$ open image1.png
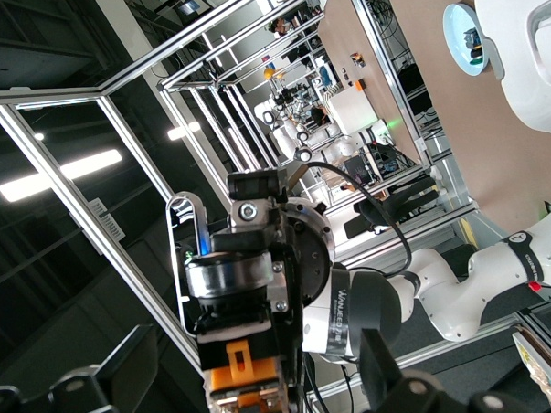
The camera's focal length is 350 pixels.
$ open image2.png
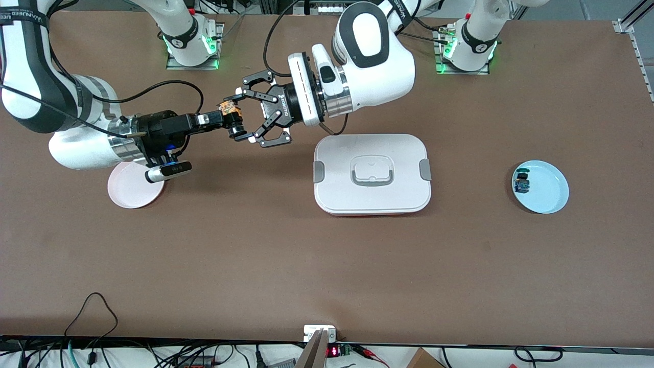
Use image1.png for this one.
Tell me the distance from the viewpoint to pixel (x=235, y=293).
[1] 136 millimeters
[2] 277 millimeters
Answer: [1] 136 millimeters
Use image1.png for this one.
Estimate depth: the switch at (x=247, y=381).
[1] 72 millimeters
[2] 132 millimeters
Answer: [2] 132 millimeters
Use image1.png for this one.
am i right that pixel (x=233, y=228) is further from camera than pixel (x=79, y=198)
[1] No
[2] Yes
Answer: [1] No
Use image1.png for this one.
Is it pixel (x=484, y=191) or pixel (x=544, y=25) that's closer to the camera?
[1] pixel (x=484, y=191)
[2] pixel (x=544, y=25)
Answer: [2] pixel (x=544, y=25)
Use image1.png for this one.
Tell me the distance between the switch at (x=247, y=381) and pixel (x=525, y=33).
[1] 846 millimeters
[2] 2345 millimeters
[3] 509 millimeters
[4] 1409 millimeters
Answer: [3] 509 millimeters
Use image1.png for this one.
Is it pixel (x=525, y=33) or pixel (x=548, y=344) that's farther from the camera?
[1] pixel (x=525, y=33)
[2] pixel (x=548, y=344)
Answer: [2] pixel (x=548, y=344)
